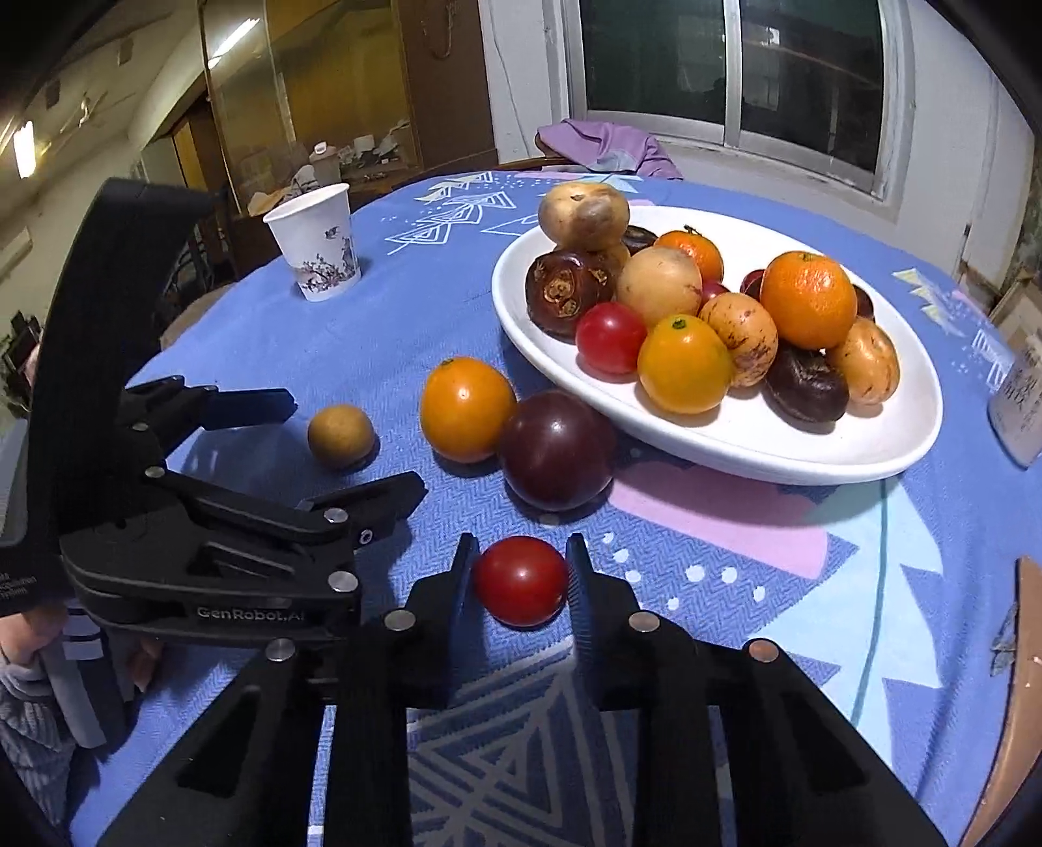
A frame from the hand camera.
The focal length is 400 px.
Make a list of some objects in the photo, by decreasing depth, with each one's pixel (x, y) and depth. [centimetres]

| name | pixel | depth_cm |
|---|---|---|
| purple cloth | [600, 146] | 82.7 |
| white paper cup | [312, 230] | 23.4 |
| dark brown chestnut | [635, 238] | 23.0 |
| small potato | [617, 255] | 18.8 |
| dark brown chestnut | [561, 285] | 17.3 |
| small potato | [587, 216] | 16.2 |
| white oval plate | [745, 437] | 14.6 |
| yellow orange tomato | [466, 403] | 13.8 |
| dark brown chestnut | [801, 382] | 13.6 |
| small potato | [744, 326] | 13.6 |
| yellow orange tomato | [684, 367] | 13.4 |
| dark brown chestnut | [556, 452] | 12.0 |

